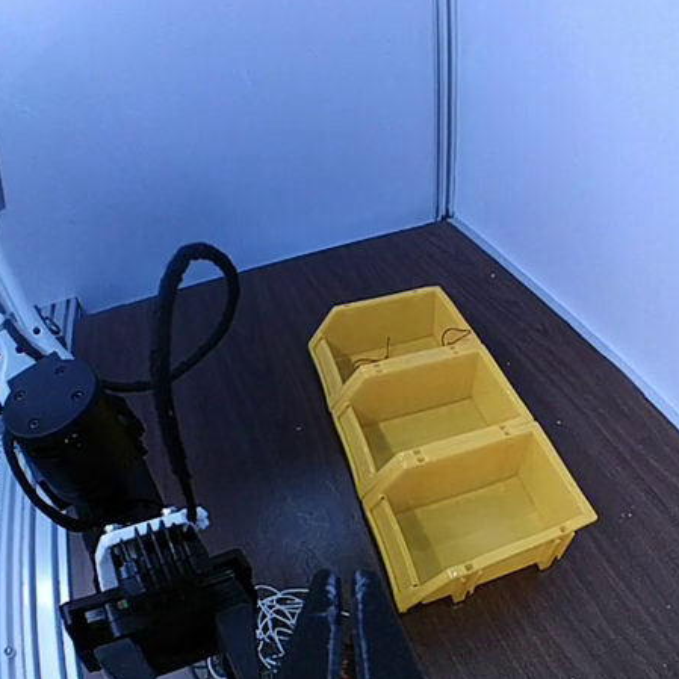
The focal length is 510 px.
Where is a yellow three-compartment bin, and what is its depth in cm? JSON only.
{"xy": [472, 501], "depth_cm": 48.5}
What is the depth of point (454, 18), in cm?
75.8
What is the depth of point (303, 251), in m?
0.945
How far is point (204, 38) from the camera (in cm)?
67.2
